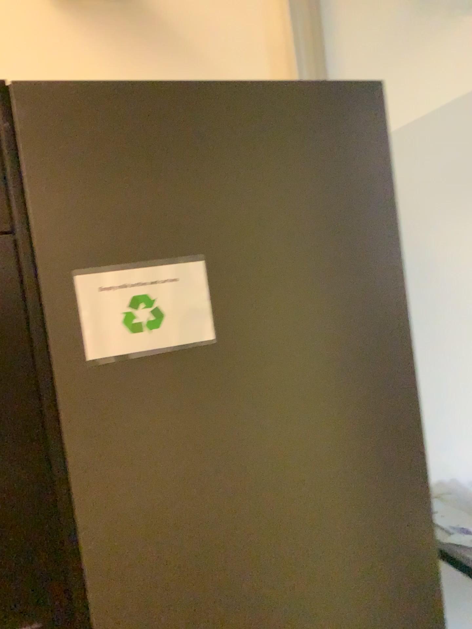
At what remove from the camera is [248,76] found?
60.3 inches

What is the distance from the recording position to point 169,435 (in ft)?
2.84

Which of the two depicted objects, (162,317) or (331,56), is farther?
(331,56)

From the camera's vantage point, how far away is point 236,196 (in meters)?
0.90

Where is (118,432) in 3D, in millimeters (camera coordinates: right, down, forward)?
(-187, 200, 836)

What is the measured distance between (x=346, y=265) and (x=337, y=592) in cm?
61

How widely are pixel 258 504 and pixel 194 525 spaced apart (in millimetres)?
118

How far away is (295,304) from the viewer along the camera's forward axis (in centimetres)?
94

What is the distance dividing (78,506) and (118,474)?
0.07 metres

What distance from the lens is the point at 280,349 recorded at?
929 millimetres

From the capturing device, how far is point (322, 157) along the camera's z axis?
37.7 inches

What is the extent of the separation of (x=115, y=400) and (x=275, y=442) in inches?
11.5

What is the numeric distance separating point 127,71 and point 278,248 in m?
0.82

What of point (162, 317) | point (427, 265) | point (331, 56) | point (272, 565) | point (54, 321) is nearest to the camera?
point (54, 321)

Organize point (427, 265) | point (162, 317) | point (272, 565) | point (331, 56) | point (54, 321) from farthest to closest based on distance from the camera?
1. point (427, 265)
2. point (331, 56)
3. point (272, 565)
4. point (162, 317)
5. point (54, 321)

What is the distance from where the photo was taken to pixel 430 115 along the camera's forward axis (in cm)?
176

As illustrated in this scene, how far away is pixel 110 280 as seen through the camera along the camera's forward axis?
832 mm

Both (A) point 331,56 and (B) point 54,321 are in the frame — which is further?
(A) point 331,56

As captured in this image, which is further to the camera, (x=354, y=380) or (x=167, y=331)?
(x=354, y=380)

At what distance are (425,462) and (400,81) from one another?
1250mm

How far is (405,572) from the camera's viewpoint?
1.02 metres

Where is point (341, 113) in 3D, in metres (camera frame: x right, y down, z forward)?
(0.20, -0.36, 0.97)

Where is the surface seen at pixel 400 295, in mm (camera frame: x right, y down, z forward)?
(323, -25, 1019)
